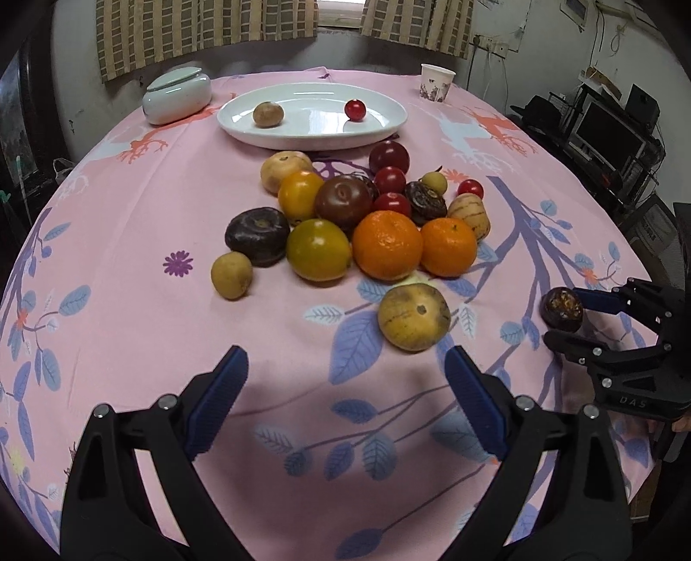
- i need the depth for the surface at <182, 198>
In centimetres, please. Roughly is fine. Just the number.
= 21
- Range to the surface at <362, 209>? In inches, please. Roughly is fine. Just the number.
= 7
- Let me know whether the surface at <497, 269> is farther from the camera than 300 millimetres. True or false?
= false
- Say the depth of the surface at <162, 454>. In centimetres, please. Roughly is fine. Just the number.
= 4
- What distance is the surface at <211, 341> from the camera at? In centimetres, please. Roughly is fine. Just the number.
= 14
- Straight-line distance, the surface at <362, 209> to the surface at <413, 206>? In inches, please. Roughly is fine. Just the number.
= 2
